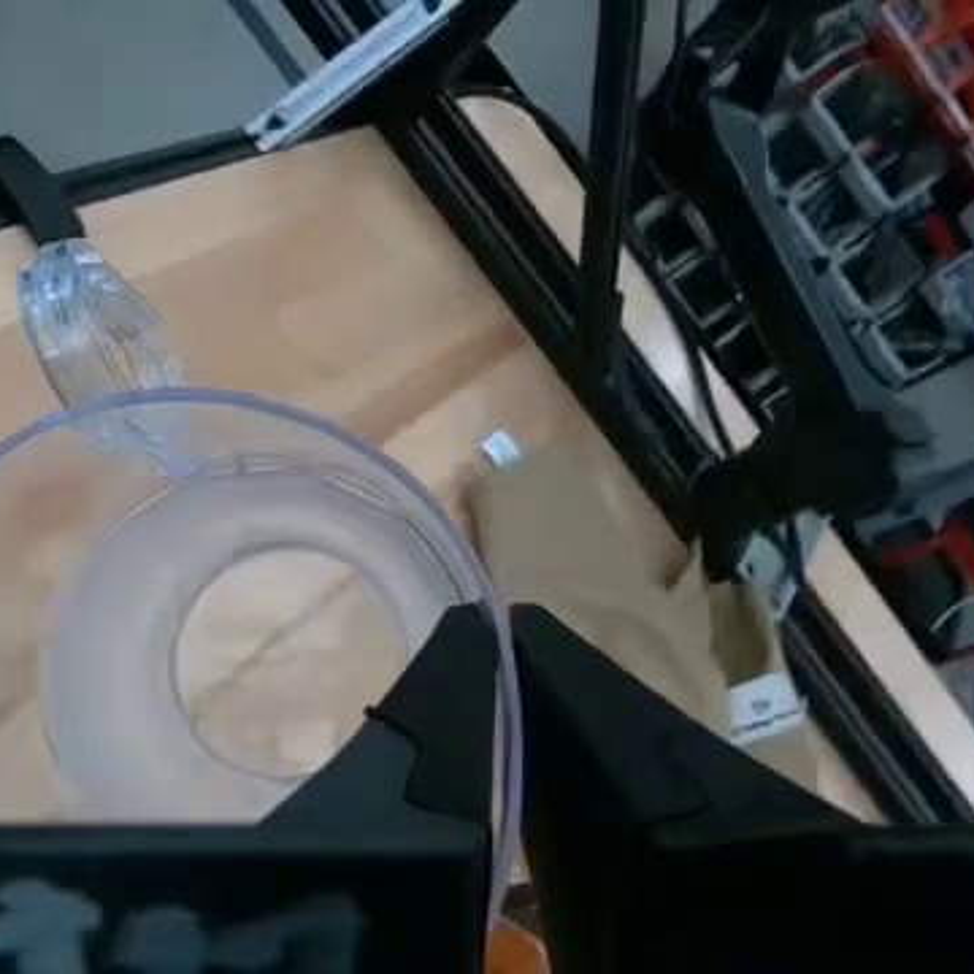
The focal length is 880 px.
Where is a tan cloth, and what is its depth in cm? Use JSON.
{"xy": [685, 634], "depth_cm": 53.9}
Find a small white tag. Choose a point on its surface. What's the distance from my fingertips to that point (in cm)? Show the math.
Where the fingertips would meet: pixel (494, 637), depth ~ 10.9 cm
Small white tag: pixel (764, 699), depth ~ 53.7 cm
Forward = object depth - fingertip depth = 53.7 - 10.9 = 42.8 cm
Right of the fingertips ~ 20.8 cm
Down from the fingertips ~ 11.1 cm
Total distance = sqrt(forward**2 + right**2 + down**2) = sqrt(42.8**2 + 20.8**2 + 11.1**2) = 48.9 cm
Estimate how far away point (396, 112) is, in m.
0.58
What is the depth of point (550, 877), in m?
0.08
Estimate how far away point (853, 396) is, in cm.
51.0
